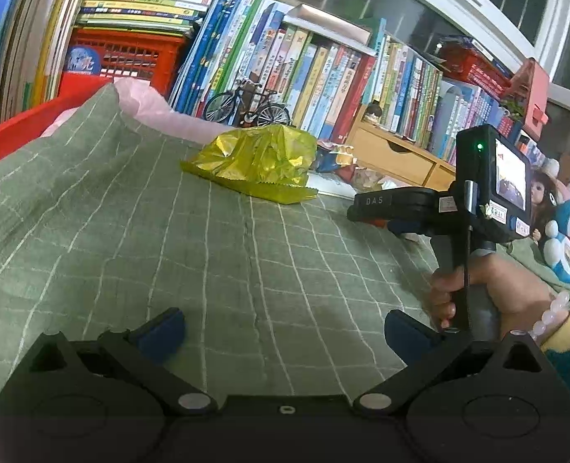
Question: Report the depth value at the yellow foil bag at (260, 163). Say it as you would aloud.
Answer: thirty-three centimetres

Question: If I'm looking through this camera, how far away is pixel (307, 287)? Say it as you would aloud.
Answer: twenty-two centimetres

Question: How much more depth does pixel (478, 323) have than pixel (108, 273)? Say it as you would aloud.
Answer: five centimetres

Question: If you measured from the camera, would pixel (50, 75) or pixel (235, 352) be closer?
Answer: pixel (235, 352)

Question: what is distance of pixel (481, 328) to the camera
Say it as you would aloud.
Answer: twenty centimetres

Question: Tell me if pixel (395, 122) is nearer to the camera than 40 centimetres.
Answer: nope

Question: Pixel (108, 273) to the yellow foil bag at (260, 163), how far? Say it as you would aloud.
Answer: twenty-one centimetres

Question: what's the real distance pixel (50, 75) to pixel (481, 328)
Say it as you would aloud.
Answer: sixty-three centimetres

